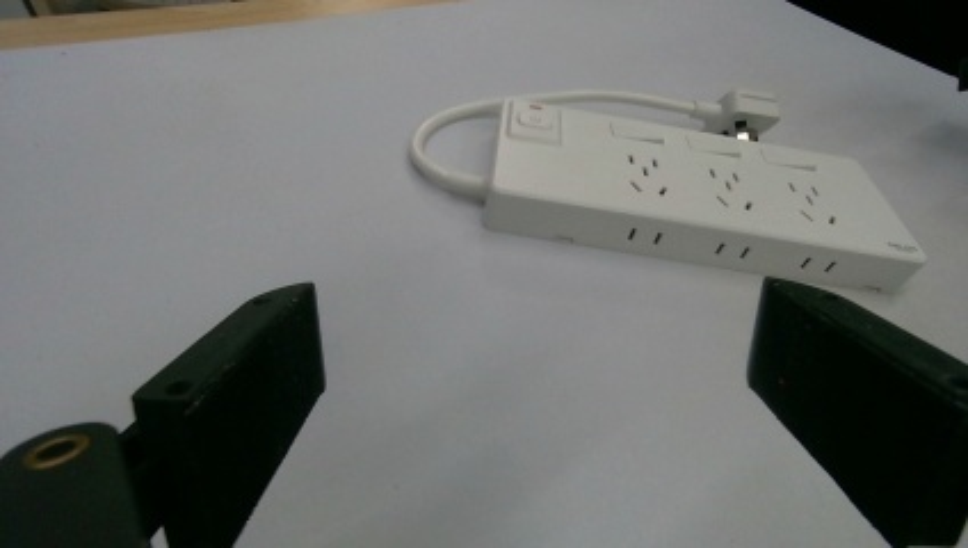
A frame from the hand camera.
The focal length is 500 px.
How far does the power strip extend at its longest (millimetres)?
=> 210 mm
